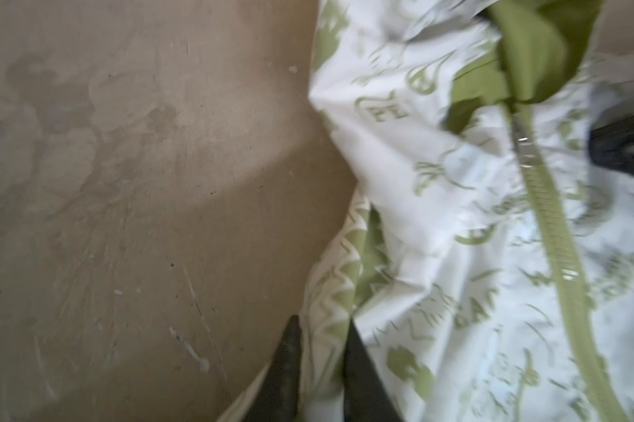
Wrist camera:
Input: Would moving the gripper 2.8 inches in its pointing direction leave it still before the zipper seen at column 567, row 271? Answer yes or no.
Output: no
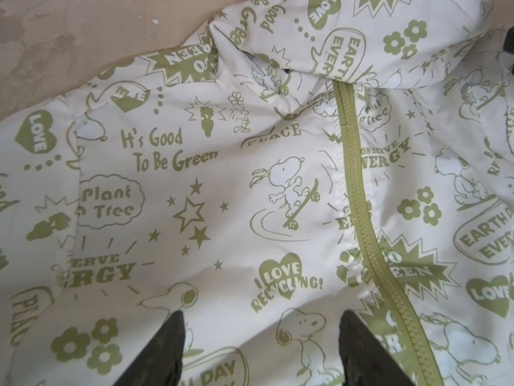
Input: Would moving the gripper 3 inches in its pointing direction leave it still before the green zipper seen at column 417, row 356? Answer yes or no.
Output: no
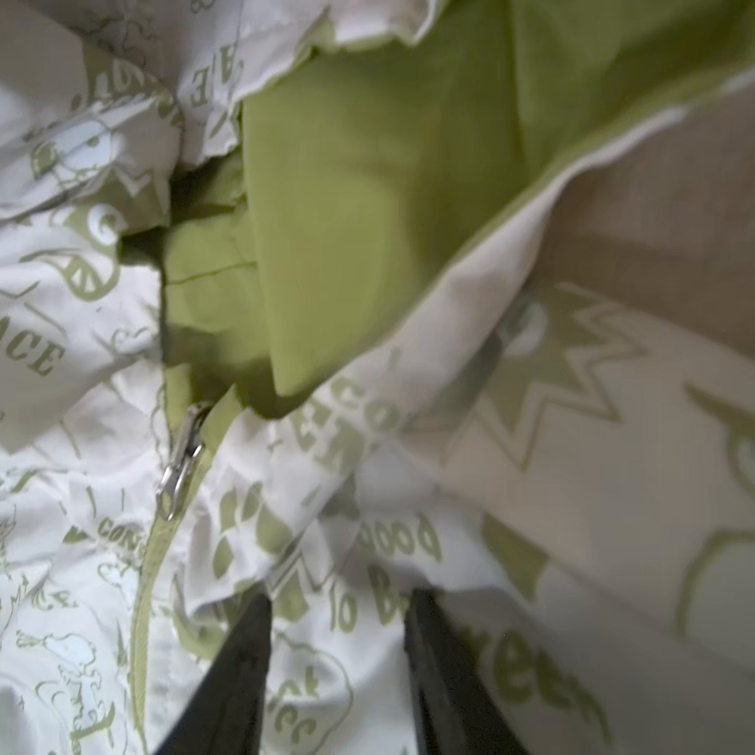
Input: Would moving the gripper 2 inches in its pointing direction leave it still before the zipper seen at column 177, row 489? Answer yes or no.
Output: no
